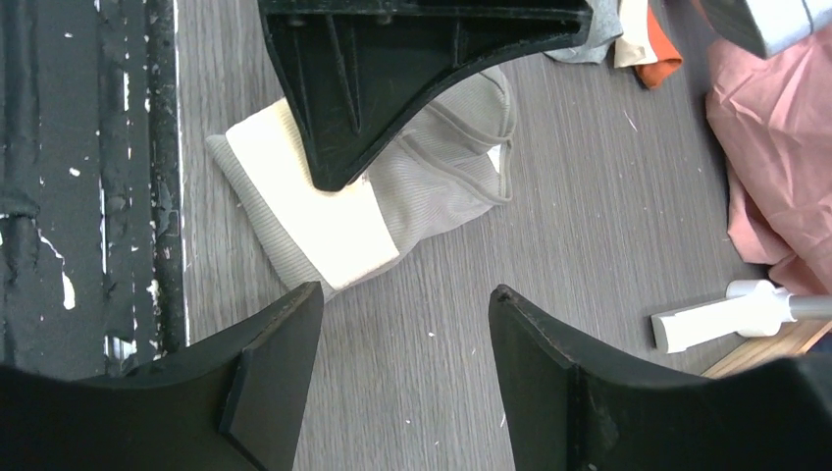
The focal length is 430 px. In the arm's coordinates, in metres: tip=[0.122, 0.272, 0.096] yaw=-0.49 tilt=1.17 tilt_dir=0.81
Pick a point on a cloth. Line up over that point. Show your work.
Cloth: pixel (769, 98)
Where the gripper would land: (320, 305)
Gap right in the image ≈ 0.400 m
Gap up in the image ≈ 0.198 m
Image right, in the arm's axes = (cos(yaw), sin(yaw)) = (cos(-0.49), sin(-0.49)) = (0.882, -0.471)
Image up, in the arm's axes = (-sin(yaw), cos(yaw)) = (0.471, 0.882)
Move = gap right · image right + gap up · image up = 0.400 · (0.882, -0.471) + 0.198 · (0.471, 0.882) = (0.446, -0.014) m
Target = tip + move = (0.122, 0.272) + (0.446, -0.014) = (0.568, 0.258) m
Distance to move = √(0.446² + (-0.014)²) = 0.446 m
Lined up before the move (within 0.02 m)? 0.446 ≥ 0.02, so no
